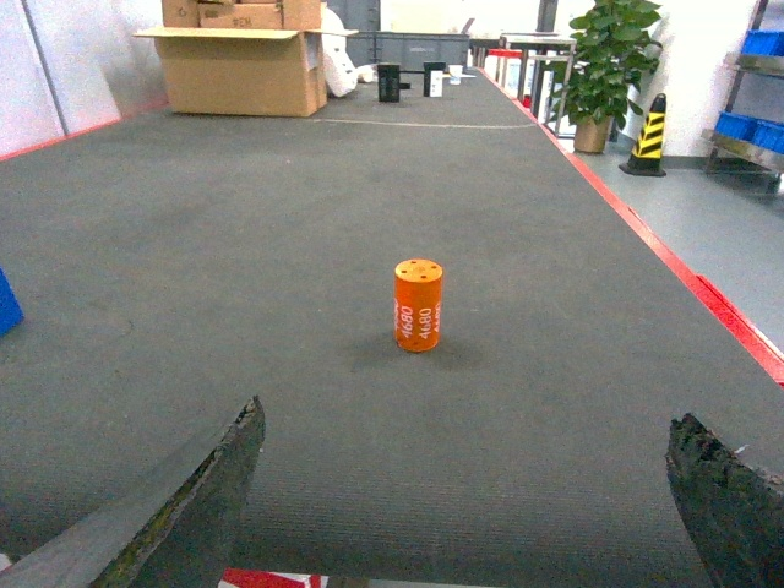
What forward advance puts the fingertips level with the orange cap at pixel (418, 276) in m?
0.334
